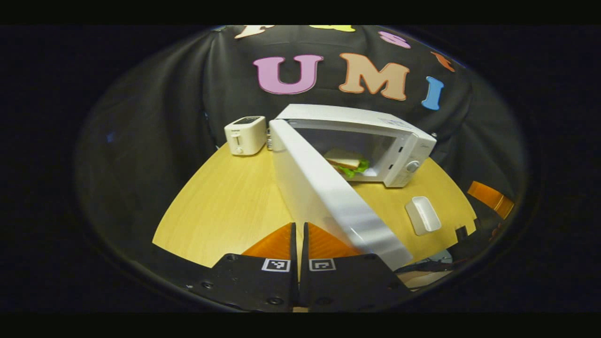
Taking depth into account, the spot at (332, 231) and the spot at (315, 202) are 4 centimeters apart.
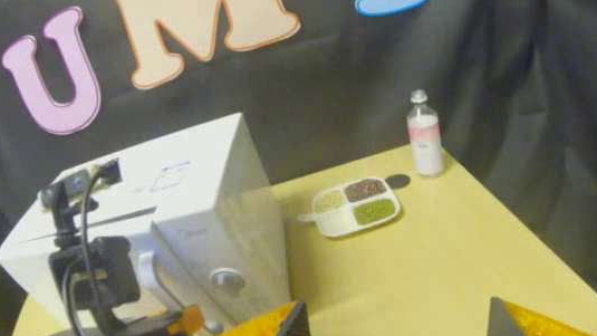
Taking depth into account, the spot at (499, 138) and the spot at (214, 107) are 70 centimeters apart.
